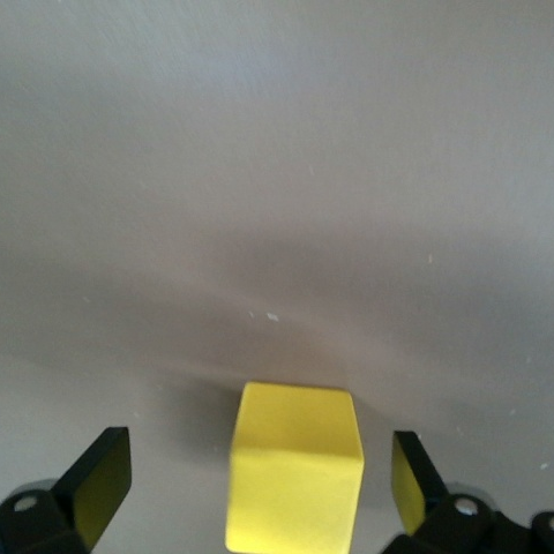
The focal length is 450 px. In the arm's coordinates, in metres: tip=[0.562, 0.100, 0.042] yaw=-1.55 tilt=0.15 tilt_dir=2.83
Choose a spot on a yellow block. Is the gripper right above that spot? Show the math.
Yellow block: pixel (296, 453)
Where the gripper would land: (268, 421)
Gap right in the picture ≈ 0.012 m
Gap up in the picture ≈ -0.005 m
Picture right, in the arm's axes = (cos(yaw), sin(yaw)) = (cos(-1.55), sin(-1.55)) = (0.021, -1.000)
Picture up, in the arm's axes = (-sin(yaw), cos(yaw)) = (1.000, 0.021)
Move = gap right × picture right + gap up × picture up = 0.012 × (0.021, -1.000) + (-0.005) × (1.000, 0.021) = (-0.005, -0.012) m
New position = tip + move = (0.562, 0.100) + (-0.005, -0.012) = (0.557, 0.088) m
Distance to move = √((-0.005)² + (-0.012)²) = 0.013 m
Lined up (within 0.02 m)? 0.013 < 0.02, so yes
